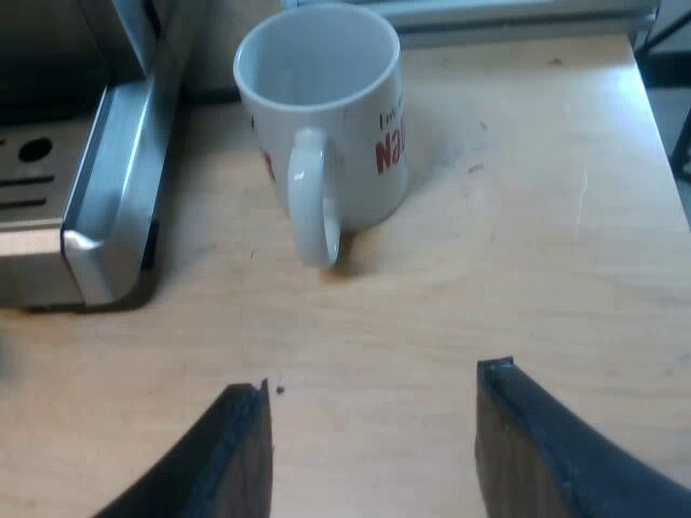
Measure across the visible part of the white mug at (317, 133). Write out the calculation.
Physical size ≈ 7.5 cm
Opposite edges: (262, 155), (402, 102)
Size in the image = √((402 - 262)² + (155 - 102)²) = 150 px
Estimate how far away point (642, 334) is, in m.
0.319
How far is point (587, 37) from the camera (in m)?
0.445
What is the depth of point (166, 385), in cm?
33.1
